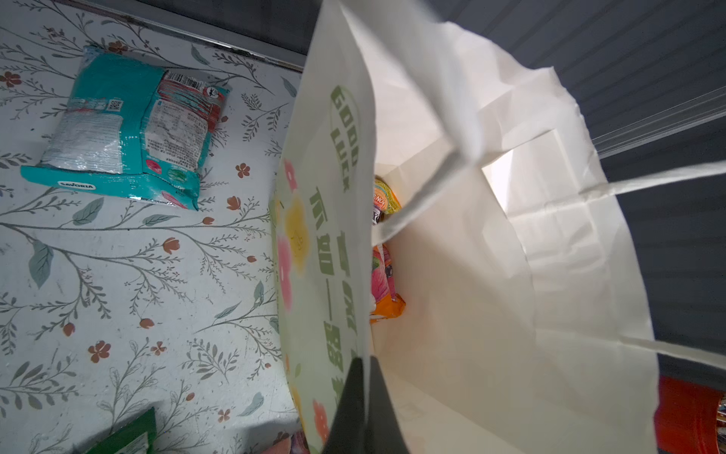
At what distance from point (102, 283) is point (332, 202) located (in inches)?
11.26

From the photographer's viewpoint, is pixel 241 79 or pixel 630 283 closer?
pixel 630 283

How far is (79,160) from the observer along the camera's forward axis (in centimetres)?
22.7

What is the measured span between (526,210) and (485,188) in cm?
3.1

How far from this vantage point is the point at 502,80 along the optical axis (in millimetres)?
120

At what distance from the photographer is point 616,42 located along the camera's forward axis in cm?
36.5

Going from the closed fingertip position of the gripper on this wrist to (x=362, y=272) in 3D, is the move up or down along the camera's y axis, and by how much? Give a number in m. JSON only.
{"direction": "up", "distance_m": 0.037}

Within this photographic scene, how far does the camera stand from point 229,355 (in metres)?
0.277

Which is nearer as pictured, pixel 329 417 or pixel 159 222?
pixel 329 417

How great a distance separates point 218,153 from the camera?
303mm

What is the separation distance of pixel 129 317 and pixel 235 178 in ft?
0.547

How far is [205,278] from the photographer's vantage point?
0.915 ft

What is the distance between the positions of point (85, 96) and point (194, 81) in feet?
0.305

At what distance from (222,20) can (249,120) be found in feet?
0.453

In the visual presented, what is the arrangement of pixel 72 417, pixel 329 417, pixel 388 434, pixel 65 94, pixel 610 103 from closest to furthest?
pixel 388 434 < pixel 329 417 < pixel 72 417 < pixel 65 94 < pixel 610 103

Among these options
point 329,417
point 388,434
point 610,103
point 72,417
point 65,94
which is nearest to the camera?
point 388,434

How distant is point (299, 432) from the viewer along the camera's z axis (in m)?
0.287

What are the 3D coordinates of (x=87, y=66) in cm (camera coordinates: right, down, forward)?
(-27.1, -14.8, 25.0)

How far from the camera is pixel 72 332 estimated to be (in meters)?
0.233

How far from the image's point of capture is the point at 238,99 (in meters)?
0.321

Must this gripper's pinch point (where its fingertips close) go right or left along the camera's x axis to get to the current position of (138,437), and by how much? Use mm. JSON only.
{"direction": "left", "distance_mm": 197}

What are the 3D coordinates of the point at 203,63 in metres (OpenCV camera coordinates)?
(-0.196, -0.187, 0.311)

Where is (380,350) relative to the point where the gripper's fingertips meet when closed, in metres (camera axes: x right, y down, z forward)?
(0.021, 0.086, 0.209)

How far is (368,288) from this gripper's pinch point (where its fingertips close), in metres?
0.036

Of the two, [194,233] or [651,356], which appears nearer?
[651,356]

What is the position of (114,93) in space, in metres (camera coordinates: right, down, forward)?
(-0.238, -0.120, 0.243)

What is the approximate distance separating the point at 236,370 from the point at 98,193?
21.5cm
